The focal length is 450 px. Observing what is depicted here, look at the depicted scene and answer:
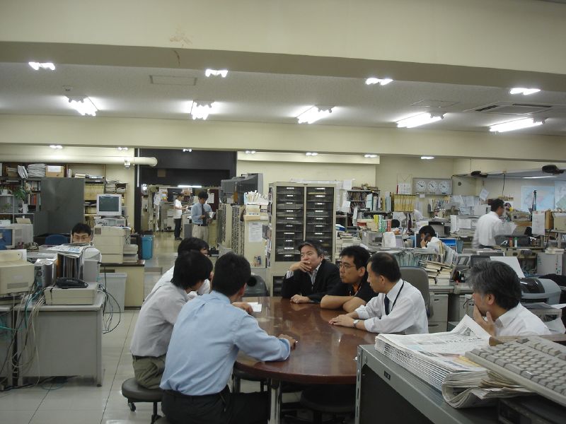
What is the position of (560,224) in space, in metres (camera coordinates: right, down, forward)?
(4.92, 0.22, 8.01)

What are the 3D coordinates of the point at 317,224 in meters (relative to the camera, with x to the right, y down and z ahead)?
(0.45, 0.16, 5.91)

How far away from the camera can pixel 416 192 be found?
43.2ft

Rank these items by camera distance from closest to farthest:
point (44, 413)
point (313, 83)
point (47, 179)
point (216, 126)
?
point (44, 413), point (313, 83), point (216, 126), point (47, 179)

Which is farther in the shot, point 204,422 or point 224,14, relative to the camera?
point 224,14

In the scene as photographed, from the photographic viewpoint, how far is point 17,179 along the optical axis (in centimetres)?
1112

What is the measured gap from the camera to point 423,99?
616cm

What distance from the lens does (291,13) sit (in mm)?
2902

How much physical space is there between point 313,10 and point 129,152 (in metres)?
10.1

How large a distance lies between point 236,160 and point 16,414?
9095 millimetres

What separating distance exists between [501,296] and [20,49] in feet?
10.5

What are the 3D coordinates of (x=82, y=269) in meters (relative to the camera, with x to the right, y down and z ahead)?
(-2.04, 0.59, 4.60)

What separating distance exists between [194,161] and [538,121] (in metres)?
8.04

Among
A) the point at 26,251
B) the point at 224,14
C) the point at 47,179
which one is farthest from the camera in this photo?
the point at 47,179

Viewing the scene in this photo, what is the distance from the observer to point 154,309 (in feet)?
9.79

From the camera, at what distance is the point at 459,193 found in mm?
13406

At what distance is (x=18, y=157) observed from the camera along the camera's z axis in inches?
440

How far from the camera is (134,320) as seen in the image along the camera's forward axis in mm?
6254

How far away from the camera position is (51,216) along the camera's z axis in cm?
1078

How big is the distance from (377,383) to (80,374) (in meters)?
3.63

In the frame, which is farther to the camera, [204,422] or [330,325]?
[330,325]

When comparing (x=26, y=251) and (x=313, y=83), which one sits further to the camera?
(x=313, y=83)

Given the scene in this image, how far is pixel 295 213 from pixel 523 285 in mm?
2714
